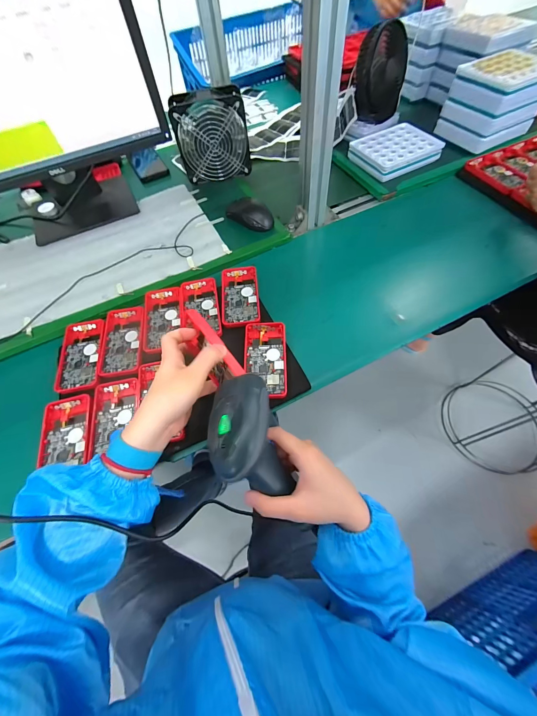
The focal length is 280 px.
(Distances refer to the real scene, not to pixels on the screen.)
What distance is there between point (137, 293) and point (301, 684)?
0.54 metres

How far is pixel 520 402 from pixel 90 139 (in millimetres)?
1668

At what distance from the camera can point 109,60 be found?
0.47 m

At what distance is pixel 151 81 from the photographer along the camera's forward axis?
1.647 ft

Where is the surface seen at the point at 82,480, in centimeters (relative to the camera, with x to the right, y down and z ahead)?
(-17.0, 11.2, 25.3)

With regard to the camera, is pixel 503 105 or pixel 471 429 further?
pixel 471 429

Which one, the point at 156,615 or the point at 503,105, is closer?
the point at 156,615

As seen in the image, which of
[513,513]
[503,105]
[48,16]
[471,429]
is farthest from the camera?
[471,429]

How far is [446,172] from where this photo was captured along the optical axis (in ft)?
2.05

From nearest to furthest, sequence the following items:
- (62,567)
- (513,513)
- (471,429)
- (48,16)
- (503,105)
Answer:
(62,567)
(48,16)
(503,105)
(513,513)
(471,429)

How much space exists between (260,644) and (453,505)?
1104mm

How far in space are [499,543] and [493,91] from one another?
1.29m

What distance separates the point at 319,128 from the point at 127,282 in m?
0.41

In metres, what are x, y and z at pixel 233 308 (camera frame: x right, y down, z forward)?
(-0.058, -0.083, 0.460)

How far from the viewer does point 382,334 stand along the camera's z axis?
48.0 cm

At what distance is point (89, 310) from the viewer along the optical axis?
486 millimetres

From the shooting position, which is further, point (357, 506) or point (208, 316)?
point (208, 316)

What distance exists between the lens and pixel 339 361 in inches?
19.94

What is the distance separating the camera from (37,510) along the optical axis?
271mm

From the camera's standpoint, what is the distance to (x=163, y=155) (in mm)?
710

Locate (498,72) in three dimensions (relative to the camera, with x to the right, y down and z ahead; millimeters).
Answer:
(468, -580, 560)

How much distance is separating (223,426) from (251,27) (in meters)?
1.82

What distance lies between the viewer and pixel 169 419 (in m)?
0.28
